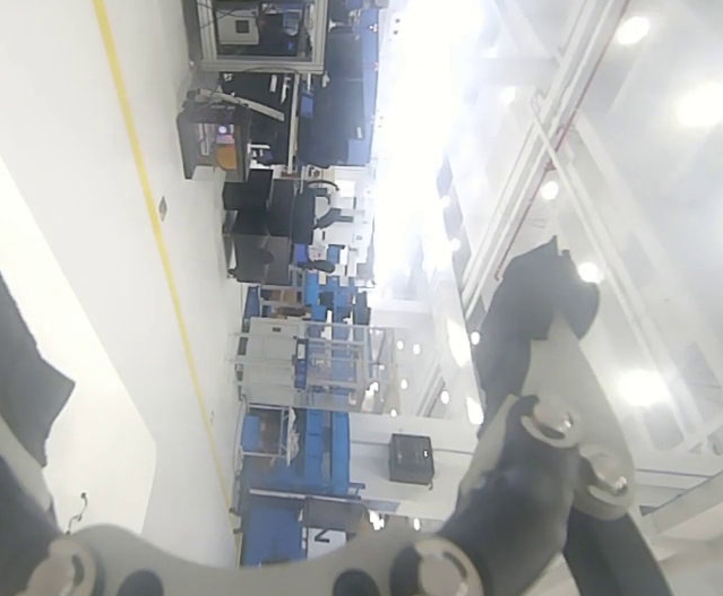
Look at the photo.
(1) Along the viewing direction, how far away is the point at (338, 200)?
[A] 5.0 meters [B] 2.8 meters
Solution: [A]
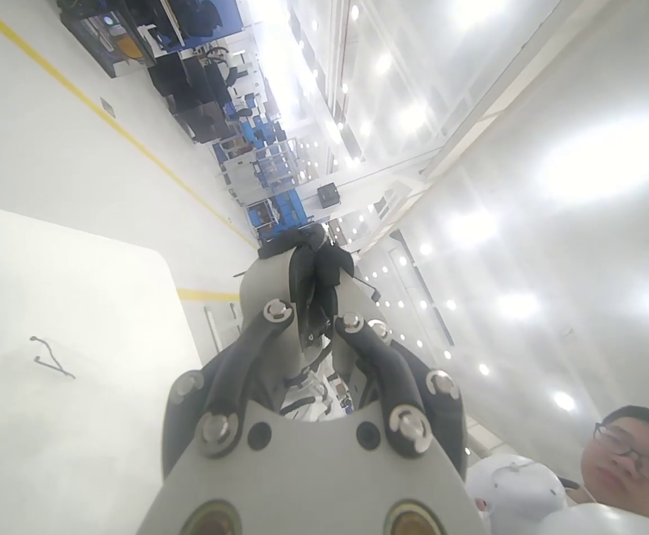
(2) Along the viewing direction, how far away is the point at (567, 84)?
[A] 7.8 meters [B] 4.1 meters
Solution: [B]
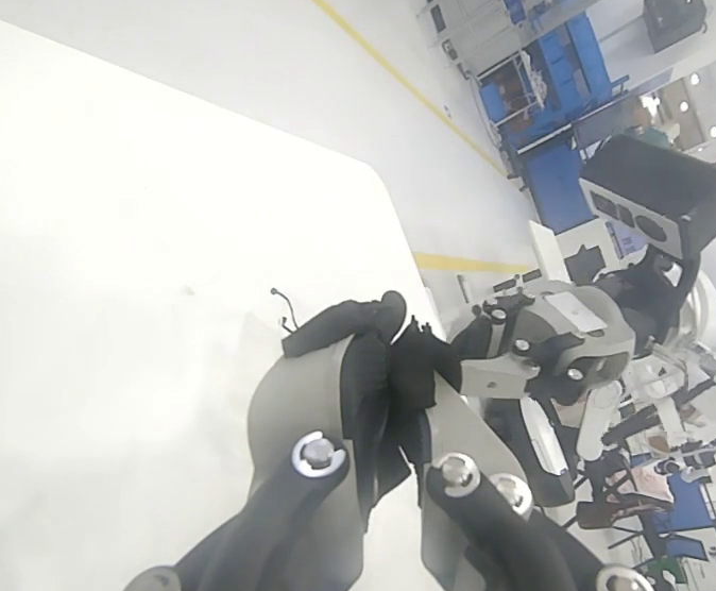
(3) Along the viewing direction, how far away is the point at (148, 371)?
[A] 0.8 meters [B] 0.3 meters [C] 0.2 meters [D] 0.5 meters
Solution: [B]
